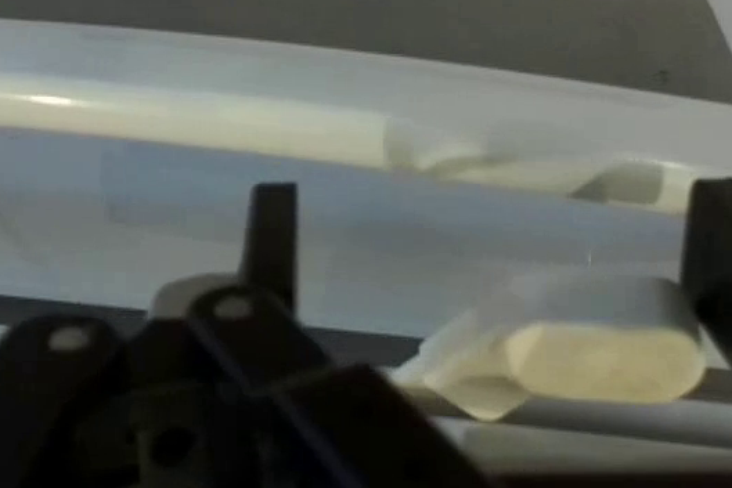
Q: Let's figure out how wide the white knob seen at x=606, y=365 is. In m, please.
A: 0.019 meters or so.
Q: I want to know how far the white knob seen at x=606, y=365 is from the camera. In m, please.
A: It's roughly 0.161 meters from the lens.
